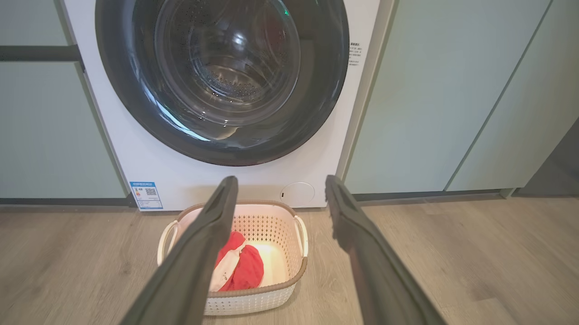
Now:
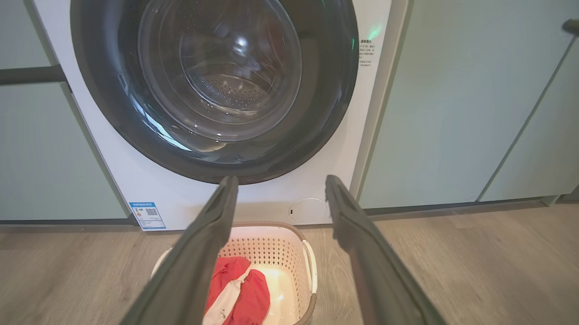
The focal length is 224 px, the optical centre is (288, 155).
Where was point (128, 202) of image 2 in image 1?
[129, 181]
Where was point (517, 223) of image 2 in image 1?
[478, 211]
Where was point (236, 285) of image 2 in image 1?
[235, 253]
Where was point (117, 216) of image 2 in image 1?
[115, 196]
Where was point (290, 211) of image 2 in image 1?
[281, 194]
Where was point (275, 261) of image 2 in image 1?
[267, 238]
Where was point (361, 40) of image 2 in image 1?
[351, 43]
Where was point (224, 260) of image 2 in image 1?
hidden
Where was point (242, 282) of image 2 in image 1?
[240, 252]
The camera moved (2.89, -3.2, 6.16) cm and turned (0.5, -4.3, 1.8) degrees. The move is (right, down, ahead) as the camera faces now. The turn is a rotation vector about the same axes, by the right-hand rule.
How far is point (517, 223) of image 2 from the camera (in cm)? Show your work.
In image 1: (478, 211)
Lens distortion: too large to triangulate
Depth ≈ 73.7 cm
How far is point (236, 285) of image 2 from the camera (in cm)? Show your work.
In image 1: (235, 253)
Lens distortion: small
Without the rotation = (235, 253) rotated by (-0.5, 4.3, -1.8) degrees = (255, 255)
Disparity in y = 255 - 285 = -30 px
Pixels from centre = 255 - 155 = 100 px
Depth = (focal length × move down - pixels from centre × move ahead) / disparity = (224 × (-3.2) - 100 × 6.16) / (-30) = (-716.8 - 616) / (-30) = -1332.8 / (-30) = 44.4 cm
